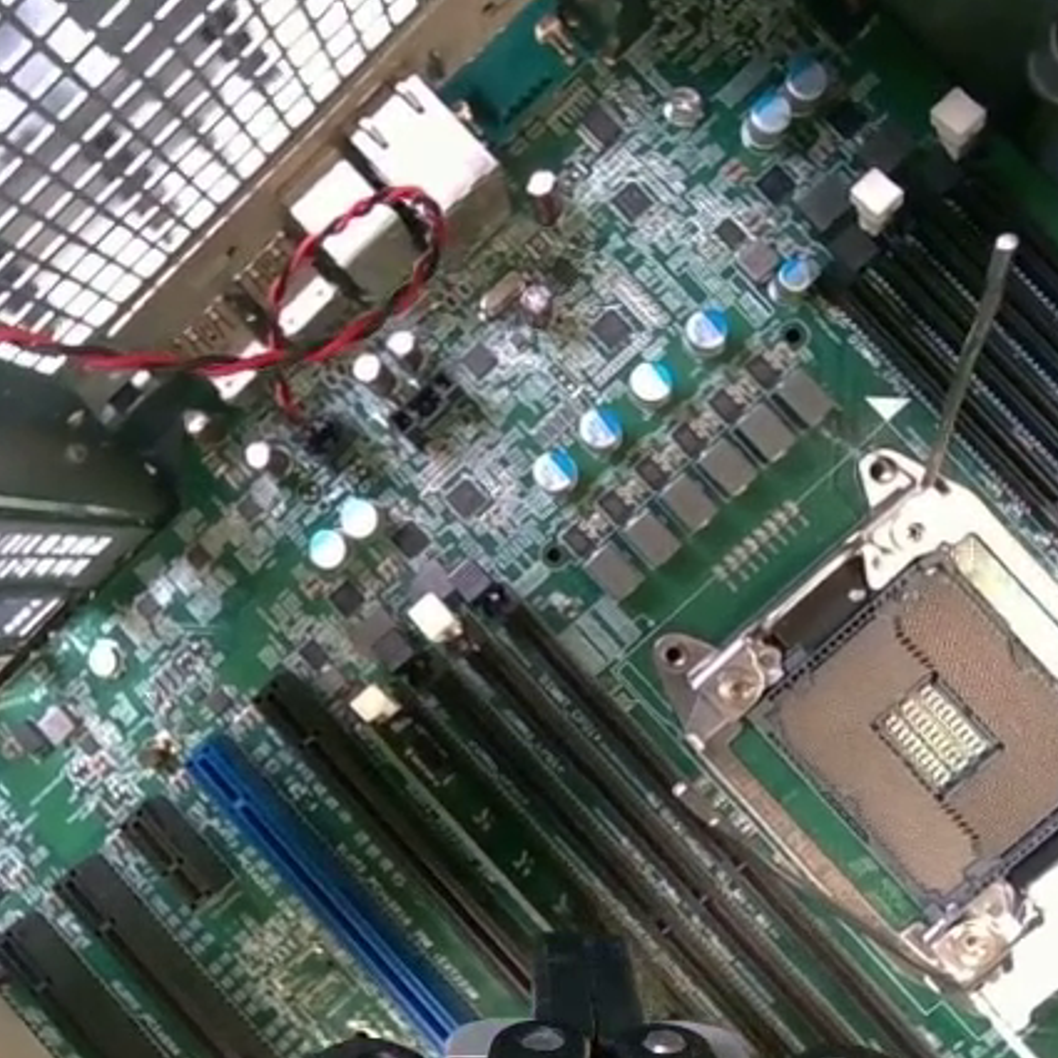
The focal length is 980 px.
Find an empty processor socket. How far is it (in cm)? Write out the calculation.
Position in the image: (944, 730)
Endpoints: (847, 627), (1042, 843)
Apparent size = sqrt((1042 - 847)^2 + (843 - 627)^2) = 291 px
Real size ≈ 5.8 cm
Distance = focal length * real size / apparent size = 980 * 5.8 / 291 = 19.5 cm
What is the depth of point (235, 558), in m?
0.21
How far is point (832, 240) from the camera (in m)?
0.20
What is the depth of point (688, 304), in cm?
20.4
